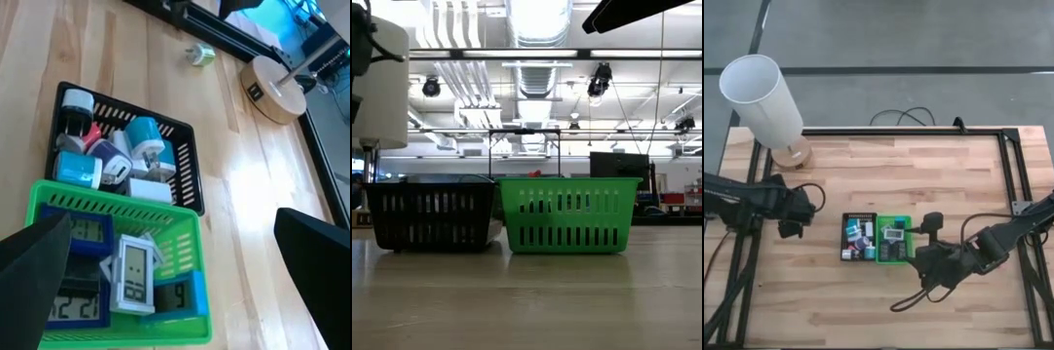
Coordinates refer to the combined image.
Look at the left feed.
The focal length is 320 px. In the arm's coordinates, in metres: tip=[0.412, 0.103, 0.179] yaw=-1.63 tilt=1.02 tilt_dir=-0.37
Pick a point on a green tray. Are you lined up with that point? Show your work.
Green tray: pixel (185, 255)
Going straight down, the gripper lands at: (62, 312)
Offset right in the image ≈ 0.099 m
Offset up in the image ≈ 0.054 m
Image right, in the arm's axes = (cos(yaw), sin(yaw)) = (cos(-1.63), sin(-1.63)) = (-0.059, -0.998)
Image up, in the arm's axes = (-sin(yaw), cos(yaw)) = (0.998, -0.059)
Move = offset right · image right + offset up · image up = 0.099 · (-0.059, -0.998) + 0.054 · (0.998, -0.059) = (0.048, -0.102) m
New position = tip + move = (0.412, 0.103) + (0.048, -0.102) = (0.460, 0.001) m
Length of the move = √(0.048² + (-0.102)²) = 0.113 m
Lined up (within 0.02 m)? 0.113 ≥ 0.02, so no
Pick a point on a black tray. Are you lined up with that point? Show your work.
Black tray: pixel (185, 167)
Going straight down, the gripper lands at: (62, 312)
Offset right in the image ≈ 0.103 m
Offset up in the image ≈ 0.151 m
Image right, in the arm's axes = (cos(yaw), sin(yaw)) = (cos(-1.63), sin(-1.63)) = (-0.059, -0.998)
Image up, in the arm's axes = (-sin(yaw), cos(yaw)) = (0.998, -0.059)
Move = offset right · image right + offset up · image up = 0.103 · (-0.059, -0.998) + 0.151 · (0.998, -0.059) = (0.145, -0.112) m
New position = tip + move = (0.412, 0.103) + (0.145, -0.112) = (0.557, -0.009) m
Length of the move = √(0.145² + (-0.112)²) = 0.183 m
Lined up (within 0.02 m)? 0.183 ≥ 0.02, so no
